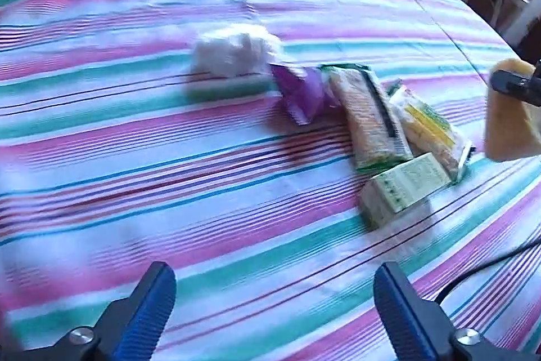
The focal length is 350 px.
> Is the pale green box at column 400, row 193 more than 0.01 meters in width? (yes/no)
Yes
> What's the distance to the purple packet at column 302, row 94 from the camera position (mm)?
258 millimeters
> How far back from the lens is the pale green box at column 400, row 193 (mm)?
227 millimeters
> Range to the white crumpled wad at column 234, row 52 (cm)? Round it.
26 centimeters
